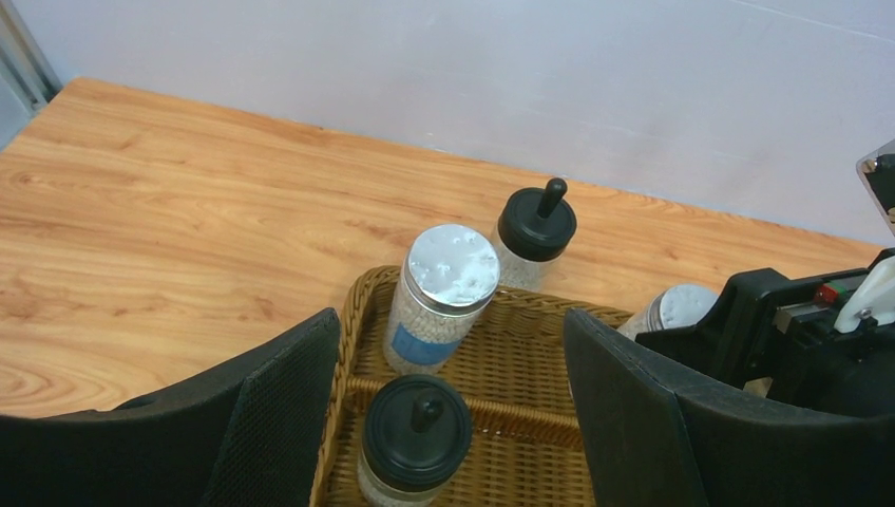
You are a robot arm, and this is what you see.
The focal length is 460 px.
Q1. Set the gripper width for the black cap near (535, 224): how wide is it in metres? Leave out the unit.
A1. 0.065

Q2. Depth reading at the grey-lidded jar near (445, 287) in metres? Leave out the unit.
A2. 0.261

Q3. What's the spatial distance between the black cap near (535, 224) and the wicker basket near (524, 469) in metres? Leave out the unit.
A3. 0.196

